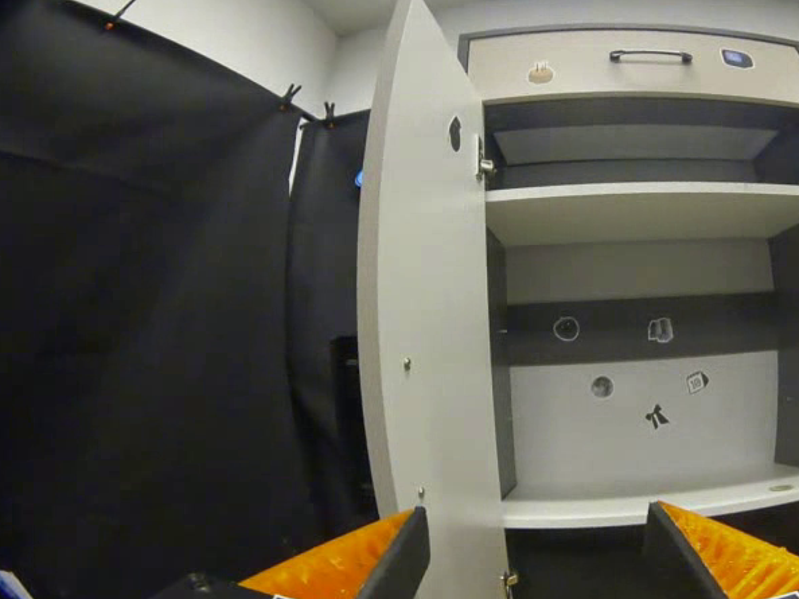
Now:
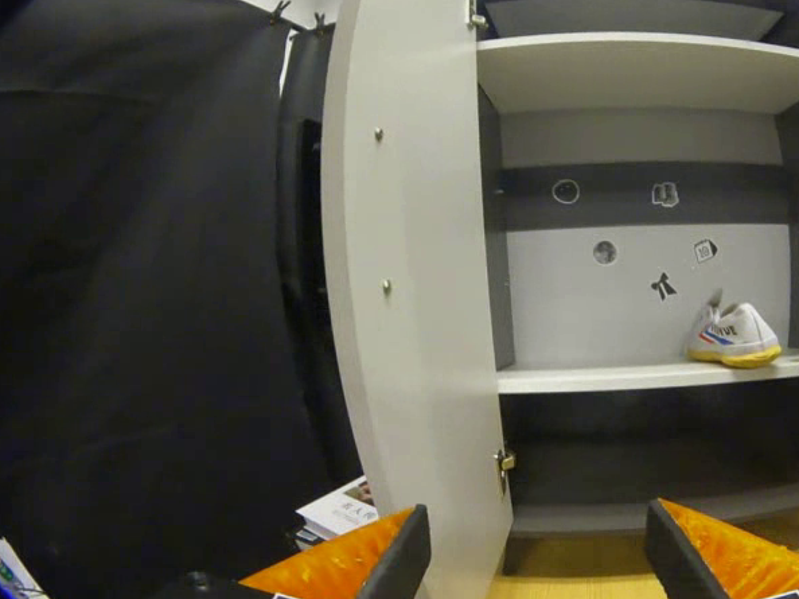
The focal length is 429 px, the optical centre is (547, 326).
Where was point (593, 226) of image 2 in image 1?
[592, 362]
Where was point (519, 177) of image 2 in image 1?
[523, 314]
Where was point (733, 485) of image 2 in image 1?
hidden
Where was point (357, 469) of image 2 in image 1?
hidden
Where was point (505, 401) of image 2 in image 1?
[508, 530]
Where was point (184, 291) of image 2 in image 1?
[196, 390]
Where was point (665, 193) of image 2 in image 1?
[660, 328]
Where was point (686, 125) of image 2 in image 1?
[681, 256]
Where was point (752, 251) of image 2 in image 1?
[741, 379]
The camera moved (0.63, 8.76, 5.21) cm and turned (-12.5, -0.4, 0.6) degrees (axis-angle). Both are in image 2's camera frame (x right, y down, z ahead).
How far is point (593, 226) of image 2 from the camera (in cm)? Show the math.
In image 1: (592, 362)
Lens distortion: too large to triangulate
Depth: about 68.4 cm
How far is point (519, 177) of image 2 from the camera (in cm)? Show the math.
In image 1: (523, 314)
Lens distortion: too large to triangulate
Depth: about 67.5 cm
